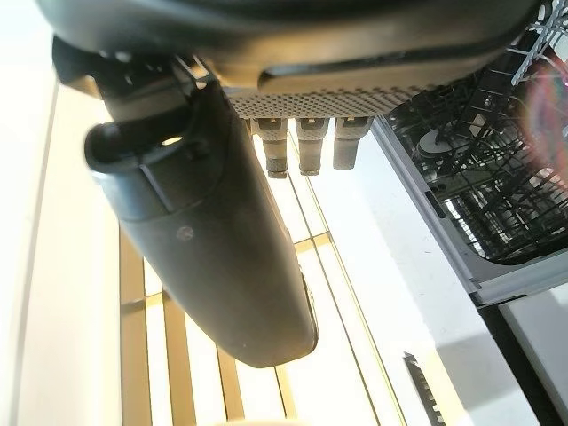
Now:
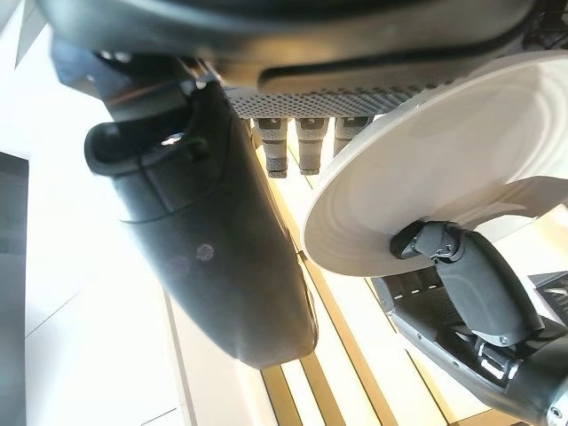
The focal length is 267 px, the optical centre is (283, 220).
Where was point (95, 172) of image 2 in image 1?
on the gripper
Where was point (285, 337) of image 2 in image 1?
on the gripper
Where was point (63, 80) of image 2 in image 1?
on the gripper
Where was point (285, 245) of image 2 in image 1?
on the gripper
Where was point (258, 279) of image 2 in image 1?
on the gripper
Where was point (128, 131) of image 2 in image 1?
on the gripper
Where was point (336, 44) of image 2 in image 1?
on the gripper
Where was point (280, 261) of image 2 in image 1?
on the gripper
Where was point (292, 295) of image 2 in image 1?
on the gripper
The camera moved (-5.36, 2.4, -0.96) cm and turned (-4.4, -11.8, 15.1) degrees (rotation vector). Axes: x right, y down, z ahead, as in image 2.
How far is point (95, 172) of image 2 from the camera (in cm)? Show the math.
Match in image 1: it moves with the camera, so can't triangulate
Depth by eye ≈ 5.3 cm
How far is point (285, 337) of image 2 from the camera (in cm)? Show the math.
Match in image 1: it moves with the camera, so can't triangulate
Depth by eye ≈ 8.8 cm
